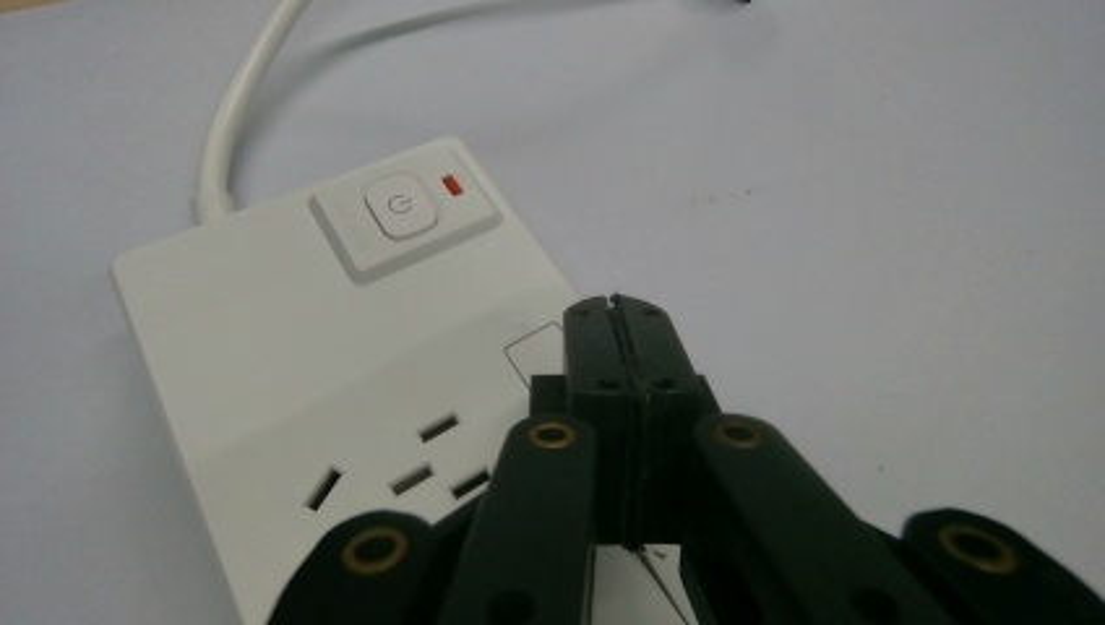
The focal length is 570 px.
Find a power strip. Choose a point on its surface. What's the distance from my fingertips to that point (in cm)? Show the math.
Where the fingertips would meet: at (601, 350), depth ~ 11.4 cm
Power strip: at (342, 316), depth ~ 12.0 cm
Ahead = object depth - fingertip depth = 12.0 - 11.4 = 0.6 cm
Right of the fingertips ~ -5.4 cm
Down from the fingertips ~ -0.7 cm
Straight-line distance = sqrt(ahead**2 + right**2 + down**2) = sqrt(0.6**2 + (-5.4)**2 + (-0.7)**2) = 5.5 cm
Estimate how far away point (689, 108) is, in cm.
20.5
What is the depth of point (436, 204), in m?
0.135
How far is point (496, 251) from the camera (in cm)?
13.3
